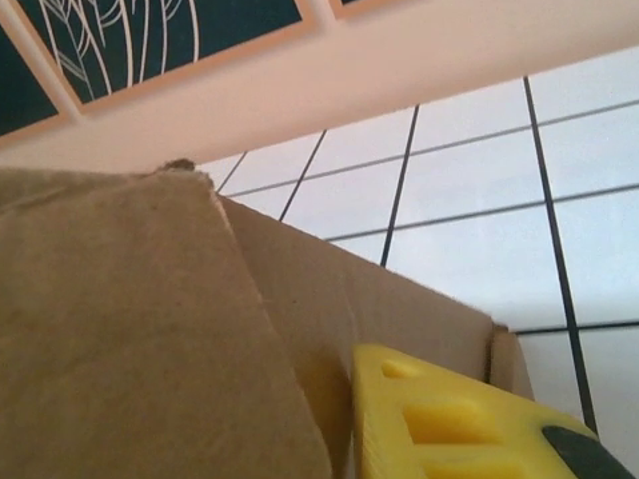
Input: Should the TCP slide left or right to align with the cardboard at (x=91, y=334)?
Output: left
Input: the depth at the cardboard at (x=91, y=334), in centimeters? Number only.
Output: 5.2
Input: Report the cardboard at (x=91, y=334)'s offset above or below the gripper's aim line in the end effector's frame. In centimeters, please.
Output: up 3.5
